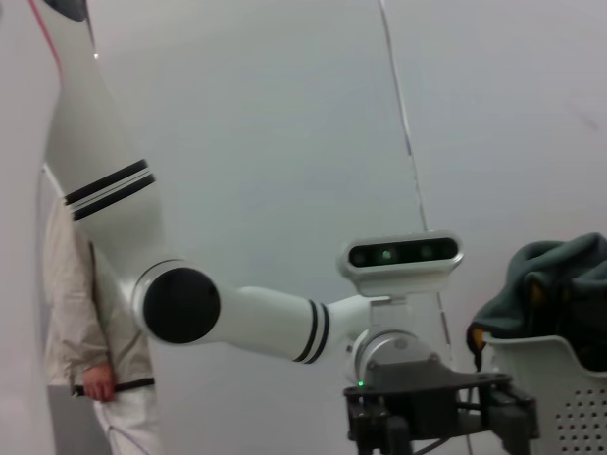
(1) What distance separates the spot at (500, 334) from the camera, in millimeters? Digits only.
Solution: 608
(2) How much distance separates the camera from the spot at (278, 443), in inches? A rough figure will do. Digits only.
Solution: 32
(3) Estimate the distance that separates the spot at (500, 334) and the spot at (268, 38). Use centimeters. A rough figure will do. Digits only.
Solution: 49
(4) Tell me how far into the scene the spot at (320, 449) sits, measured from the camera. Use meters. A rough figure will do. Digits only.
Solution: 0.80
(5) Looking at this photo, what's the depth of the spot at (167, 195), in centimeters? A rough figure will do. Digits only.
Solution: 83
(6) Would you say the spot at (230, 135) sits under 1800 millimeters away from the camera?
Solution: Yes
